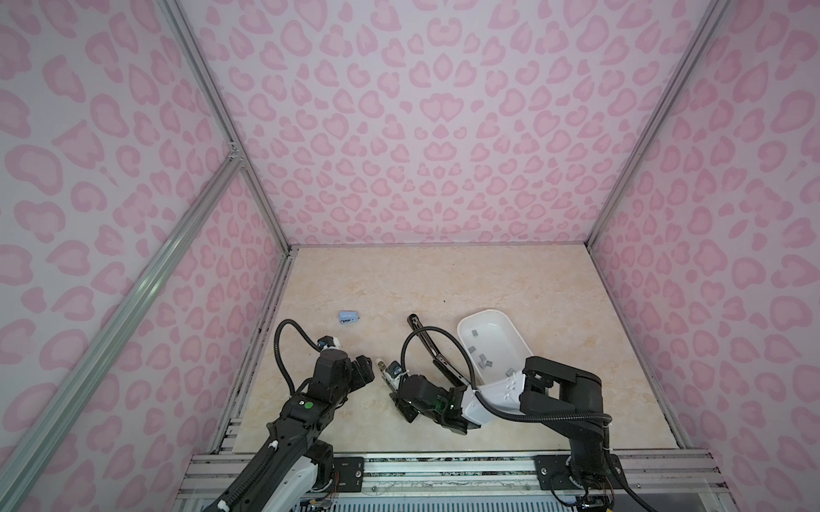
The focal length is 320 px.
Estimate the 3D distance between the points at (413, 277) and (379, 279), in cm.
12.0
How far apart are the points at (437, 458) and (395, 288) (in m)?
0.531
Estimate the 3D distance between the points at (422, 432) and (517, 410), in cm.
37.0
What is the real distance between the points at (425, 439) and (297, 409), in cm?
35.8
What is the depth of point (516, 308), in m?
1.057
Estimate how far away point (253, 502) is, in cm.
45.5
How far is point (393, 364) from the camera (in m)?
0.776
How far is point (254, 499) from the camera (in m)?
0.457
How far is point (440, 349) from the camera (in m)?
0.942
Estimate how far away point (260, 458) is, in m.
0.504
